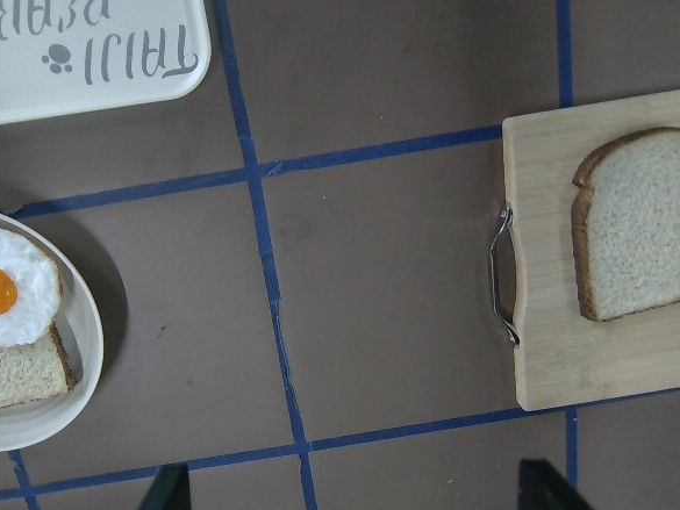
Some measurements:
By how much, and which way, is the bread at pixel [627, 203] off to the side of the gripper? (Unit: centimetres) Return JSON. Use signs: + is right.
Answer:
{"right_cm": 21.9}
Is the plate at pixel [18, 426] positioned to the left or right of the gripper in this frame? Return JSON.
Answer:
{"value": "left"}
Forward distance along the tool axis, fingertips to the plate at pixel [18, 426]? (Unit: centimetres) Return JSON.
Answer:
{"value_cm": 27.0}
